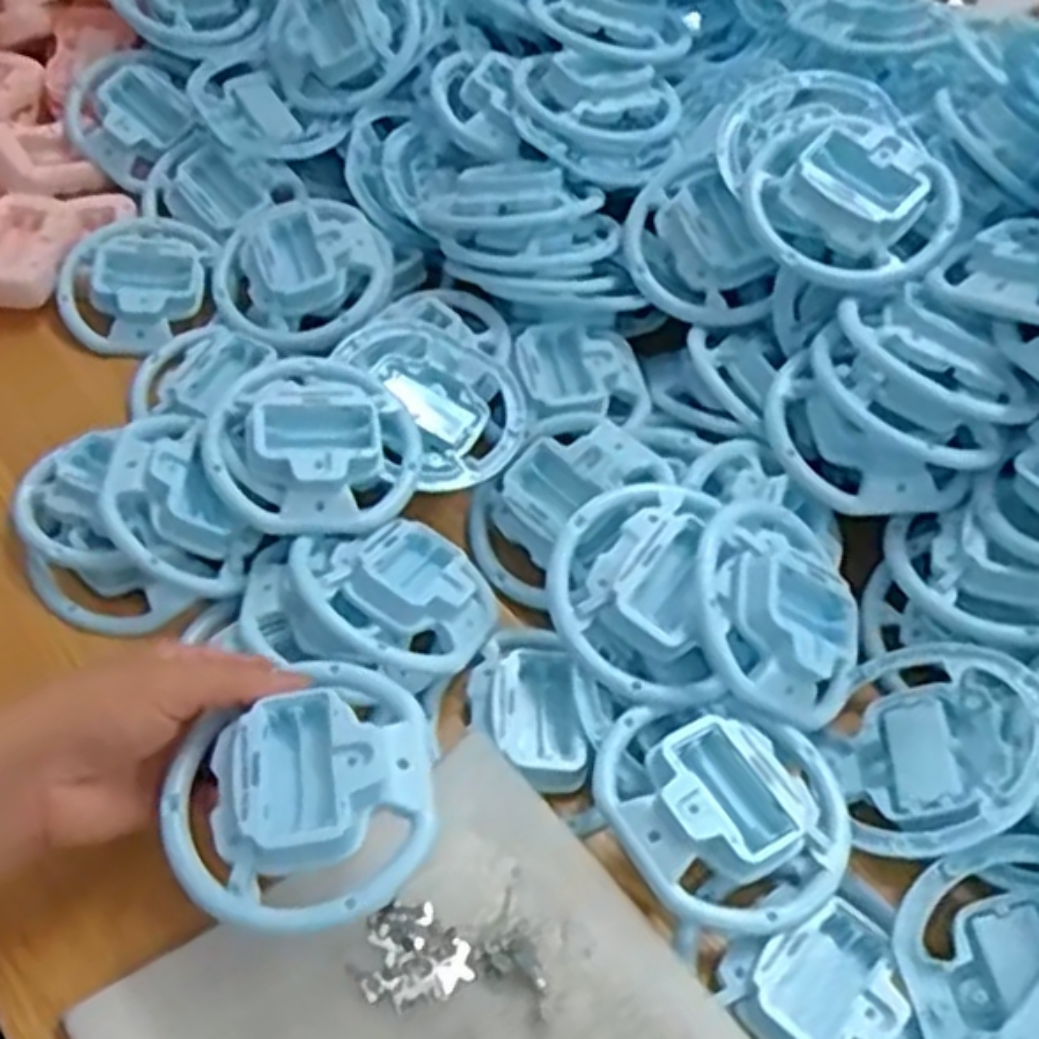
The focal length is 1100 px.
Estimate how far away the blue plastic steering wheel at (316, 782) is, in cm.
39.9
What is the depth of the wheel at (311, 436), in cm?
54.3
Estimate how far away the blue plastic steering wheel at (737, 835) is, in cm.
45.8
